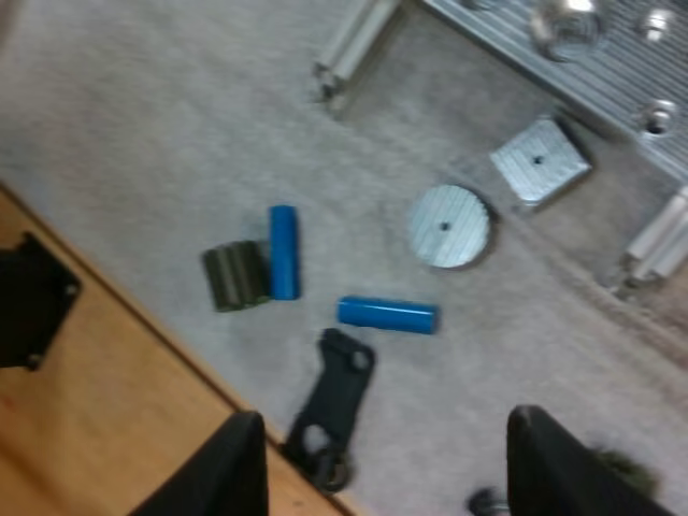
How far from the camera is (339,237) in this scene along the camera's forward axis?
443 mm

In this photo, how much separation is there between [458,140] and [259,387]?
8.57 inches

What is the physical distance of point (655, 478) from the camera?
362mm

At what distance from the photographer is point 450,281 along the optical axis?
41.2 centimetres

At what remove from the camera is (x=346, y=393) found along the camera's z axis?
42.3 centimetres

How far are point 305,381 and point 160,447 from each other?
0.438 feet

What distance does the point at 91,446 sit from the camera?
1.712 feet

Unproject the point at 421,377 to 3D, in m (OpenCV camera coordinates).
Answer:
(0.045, 0.069, 0.417)

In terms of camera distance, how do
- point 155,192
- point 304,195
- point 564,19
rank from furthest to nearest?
point 155,192
point 304,195
point 564,19

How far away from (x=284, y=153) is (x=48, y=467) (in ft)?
1.066

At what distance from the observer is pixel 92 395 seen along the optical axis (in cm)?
52.3

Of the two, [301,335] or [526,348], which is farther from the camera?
[301,335]

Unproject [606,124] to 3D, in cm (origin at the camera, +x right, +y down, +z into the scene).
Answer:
(12.6, -7.2, 32.7)

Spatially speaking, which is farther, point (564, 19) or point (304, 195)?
point (304, 195)

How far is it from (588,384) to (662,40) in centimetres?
18.7

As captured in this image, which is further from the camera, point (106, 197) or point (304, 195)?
point (106, 197)

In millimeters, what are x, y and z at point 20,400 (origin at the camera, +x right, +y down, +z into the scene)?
(-278, 110, 554)

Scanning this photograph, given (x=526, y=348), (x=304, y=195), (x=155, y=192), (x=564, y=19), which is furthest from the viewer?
(x=155, y=192)

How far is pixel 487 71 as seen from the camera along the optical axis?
0.407 metres

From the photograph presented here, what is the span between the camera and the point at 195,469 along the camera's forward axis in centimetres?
9.1

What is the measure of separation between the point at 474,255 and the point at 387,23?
161mm

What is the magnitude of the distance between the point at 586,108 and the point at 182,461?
0.365 m

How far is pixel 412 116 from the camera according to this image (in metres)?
0.425
